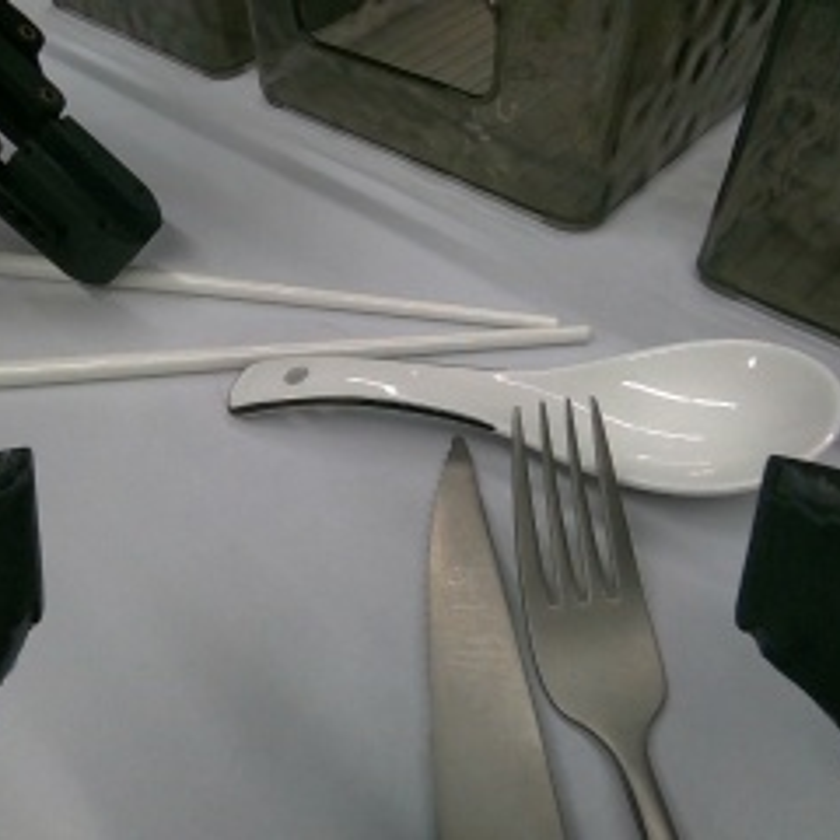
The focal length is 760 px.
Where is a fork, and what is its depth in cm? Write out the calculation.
Position in the image: (593, 638)
Edges: (528, 640), (644, 612)
Apparent span = √((644 - 528)² + (640 - 612)²) = 119 px
True span ≈ 2.3 cm
Depth = focal length · true span / apparent span = 760 · 2.3 / 119 = 14.7 cm
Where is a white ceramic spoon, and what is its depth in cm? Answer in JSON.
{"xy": [712, 404], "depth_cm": 16.6}
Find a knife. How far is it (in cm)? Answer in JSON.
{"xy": [495, 785], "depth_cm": 13.1}
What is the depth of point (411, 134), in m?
0.249
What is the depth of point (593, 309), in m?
0.202
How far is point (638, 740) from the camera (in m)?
0.132
